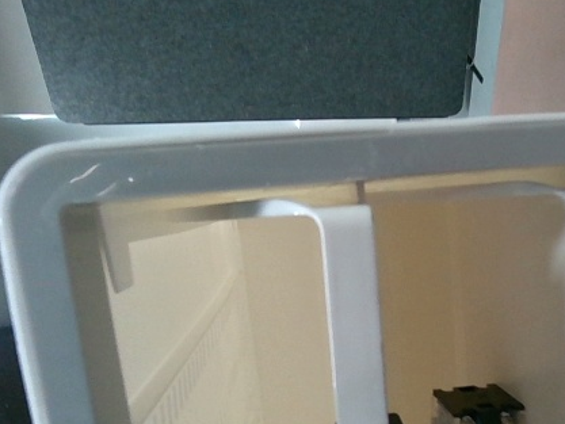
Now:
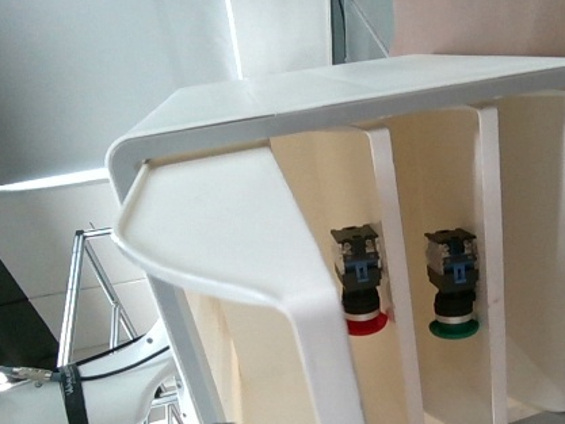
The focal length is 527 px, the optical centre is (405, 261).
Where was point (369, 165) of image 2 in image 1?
[549, 268]
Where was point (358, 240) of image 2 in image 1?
[487, 413]
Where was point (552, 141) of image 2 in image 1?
out of view
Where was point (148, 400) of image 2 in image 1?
out of view
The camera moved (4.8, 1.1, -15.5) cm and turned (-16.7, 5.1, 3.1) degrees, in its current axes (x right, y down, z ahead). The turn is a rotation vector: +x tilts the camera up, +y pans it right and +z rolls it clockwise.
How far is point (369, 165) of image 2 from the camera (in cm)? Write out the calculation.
Same point in image 1: (549, 268)
Lens distortion: small
Without the rotation = (549, 268) rotated by (16.7, -5.1, -3.1) degrees = (500, 105)
Shift in x = 500 - 369 = 131 px
Pixels from centre = 500 - 405 = 95 px
Depth = (focal length · move right - pixels from centre · move ahead) / shift = (527 · 4.8 - 95 · (-15.5)) / 131 = (2529.6 - (-1472.5)) / 131 = 4002.1 / 131 = 30.6 cm
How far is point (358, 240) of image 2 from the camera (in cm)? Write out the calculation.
Same point in image 1: (487, 413)
Lens distortion: small
Without the rotation = (487, 413) rotated by (16.7, -5.1, -3.1) degrees = (441, 252)
Shift in x = 441 - 358 = 83 px
Pixels from centre = 441 - 405 = 36 px
Depth = (focal length · move right - pixels from centre · move ahead) / shift = (527 · 4.8 - 36 · (-15.5)) / 83 = (2529.6 - (-558)) / 83 = 3087.6 / 83 = 37.2 cm
